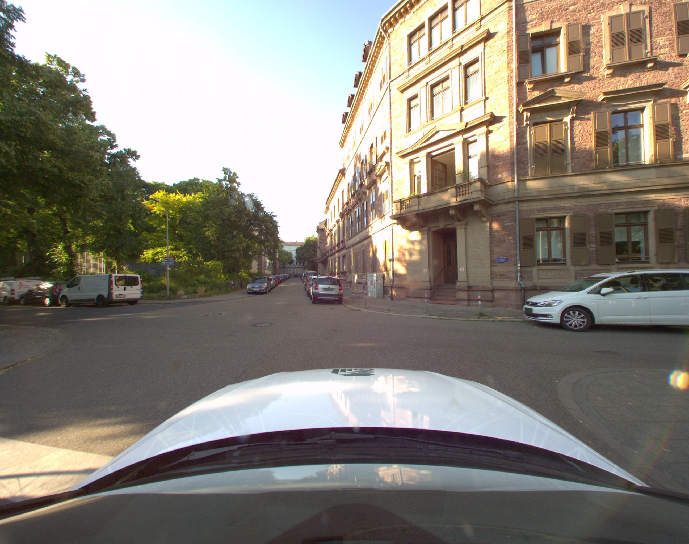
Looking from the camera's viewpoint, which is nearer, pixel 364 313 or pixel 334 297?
pixel 364 313

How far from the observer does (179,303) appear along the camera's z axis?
56.1 feet

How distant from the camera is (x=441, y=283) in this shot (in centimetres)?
1450

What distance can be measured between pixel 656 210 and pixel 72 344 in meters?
19.4

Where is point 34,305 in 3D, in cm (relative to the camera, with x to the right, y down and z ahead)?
(-2214, 246, 1813)

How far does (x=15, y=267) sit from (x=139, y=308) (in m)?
27.6

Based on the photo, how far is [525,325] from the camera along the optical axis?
26.2 ft

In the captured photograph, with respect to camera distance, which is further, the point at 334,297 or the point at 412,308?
the point at 334,297

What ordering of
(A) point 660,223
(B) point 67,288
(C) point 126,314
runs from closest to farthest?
(A) point 660,223 < (C) point 126,314 < (B) point 67,288

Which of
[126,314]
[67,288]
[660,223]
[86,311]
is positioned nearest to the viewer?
[660,223]

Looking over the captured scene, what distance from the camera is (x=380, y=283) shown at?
17116 millimetres

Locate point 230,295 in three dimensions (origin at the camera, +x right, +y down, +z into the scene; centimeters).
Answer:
(-1013, 213, 2203)

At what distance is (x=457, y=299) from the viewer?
12.8m

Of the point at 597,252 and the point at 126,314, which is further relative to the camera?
the point at 126,314

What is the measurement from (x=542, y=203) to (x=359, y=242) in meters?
14.7

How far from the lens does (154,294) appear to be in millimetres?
19015

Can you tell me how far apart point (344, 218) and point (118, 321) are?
77.1 ft

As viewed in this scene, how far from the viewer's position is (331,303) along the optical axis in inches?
612

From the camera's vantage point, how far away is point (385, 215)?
16.9 meters

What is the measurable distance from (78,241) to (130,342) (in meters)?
24.9

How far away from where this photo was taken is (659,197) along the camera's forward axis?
975 cm

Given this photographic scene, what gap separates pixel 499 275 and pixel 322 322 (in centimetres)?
823

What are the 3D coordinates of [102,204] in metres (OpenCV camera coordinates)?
(-11.82, -3.10, 12.34)
